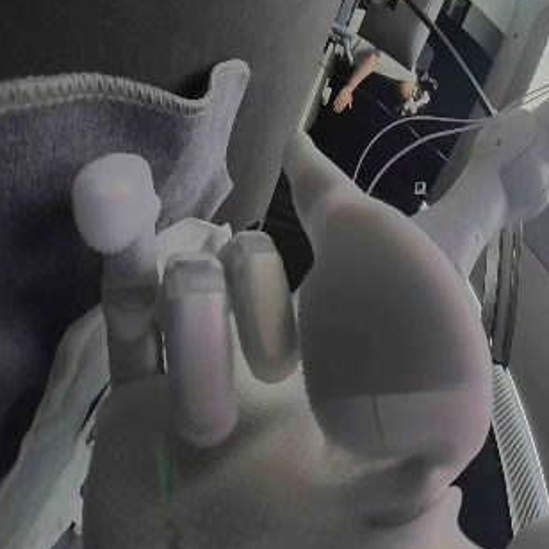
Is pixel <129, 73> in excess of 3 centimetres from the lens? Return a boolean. True
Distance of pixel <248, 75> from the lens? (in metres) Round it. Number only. 0.15
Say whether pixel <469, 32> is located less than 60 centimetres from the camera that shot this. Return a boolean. False
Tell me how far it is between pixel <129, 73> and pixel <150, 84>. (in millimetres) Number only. 13
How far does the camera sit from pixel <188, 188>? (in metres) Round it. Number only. 0.15
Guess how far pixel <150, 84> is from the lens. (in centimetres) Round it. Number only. 8
